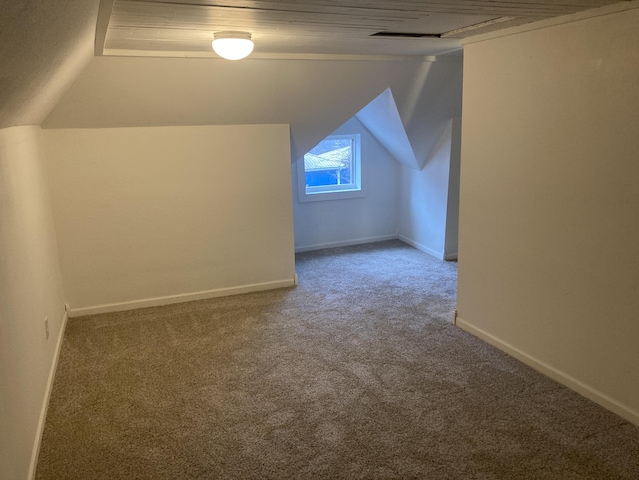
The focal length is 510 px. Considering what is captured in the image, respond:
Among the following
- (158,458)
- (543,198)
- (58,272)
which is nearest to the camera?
(158,458)

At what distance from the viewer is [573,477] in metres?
2.02

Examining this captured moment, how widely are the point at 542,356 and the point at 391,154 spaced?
3.21 m

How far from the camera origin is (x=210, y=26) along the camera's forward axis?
7.27 feet

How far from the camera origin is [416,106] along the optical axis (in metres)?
4.25

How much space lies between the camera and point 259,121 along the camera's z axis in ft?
12.8

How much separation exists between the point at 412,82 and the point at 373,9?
209cm

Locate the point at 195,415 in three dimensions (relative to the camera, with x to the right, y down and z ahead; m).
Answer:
(-0.62, 0.87, 2.51)

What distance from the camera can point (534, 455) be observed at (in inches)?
84.7

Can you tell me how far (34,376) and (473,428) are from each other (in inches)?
81.0

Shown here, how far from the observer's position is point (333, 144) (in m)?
5.45

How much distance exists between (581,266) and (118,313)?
3150mm

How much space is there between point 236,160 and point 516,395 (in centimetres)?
257

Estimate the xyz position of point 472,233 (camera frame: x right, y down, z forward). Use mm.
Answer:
(964, -41, 3182)

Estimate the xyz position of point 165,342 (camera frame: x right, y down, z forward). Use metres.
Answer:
(-1.01, 0.67, 3.32)

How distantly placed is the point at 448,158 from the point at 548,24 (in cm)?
233

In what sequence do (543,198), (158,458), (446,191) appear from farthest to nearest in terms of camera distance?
(446,191)
(543,198)
(158,458)

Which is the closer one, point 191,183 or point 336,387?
point 336,387

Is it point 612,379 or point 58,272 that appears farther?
point 58,272

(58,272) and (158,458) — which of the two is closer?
(158,458)

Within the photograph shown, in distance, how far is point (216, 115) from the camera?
370 centimetres

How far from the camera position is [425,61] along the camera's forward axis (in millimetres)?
3725

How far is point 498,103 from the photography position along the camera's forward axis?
2818mm
